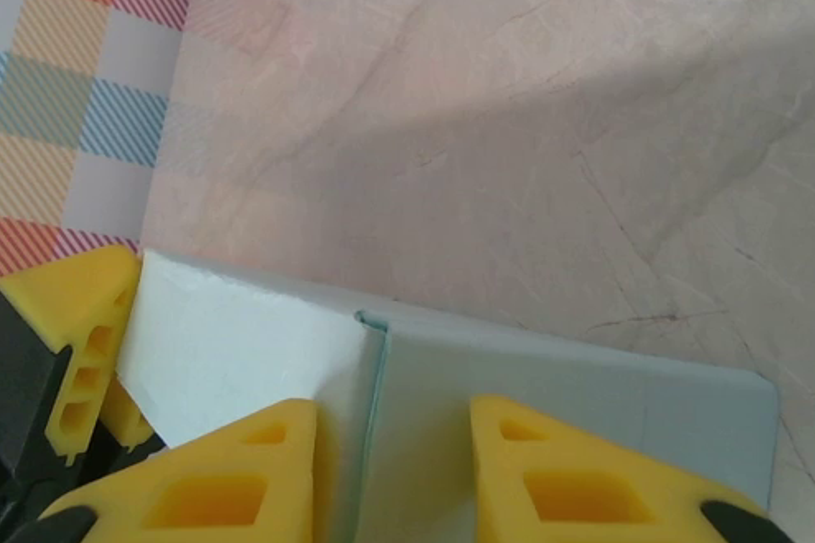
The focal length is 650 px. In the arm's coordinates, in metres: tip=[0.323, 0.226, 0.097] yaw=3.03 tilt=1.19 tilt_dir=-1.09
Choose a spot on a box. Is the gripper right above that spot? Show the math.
Box: at (573, 387)
Going straight down, the gripper lands at: (394, 435)
Gap right in the picture ≈ 0.009 m
Gap up in the picture ≈ 0.008 m
Picture right, in the arm's axes = (cos(yaw), sin(yaw)) = (cos(3.03), sin(3.03)) = (-0.994, 0.111)
Picture up, in the arm's axes = (-sin(yaw), cos(yaw)) = (-0.111, -0.994)
Move = gap right · picture right + gap up · picture up = 0.009 · (-0.994, 0.111) + 0.008 · (-0.111, -0.994) = (-0.010, -0.007) m
Goal = tip + move = (0.323, 0.226) + (-0.010, -0.007) = (0.313, 0.219) m
Length of the move = √((-0.010)² + (-0.007)²) = 0.012 m
Lined up (within 0.02 m)? 0.012 < 0.02, so yes
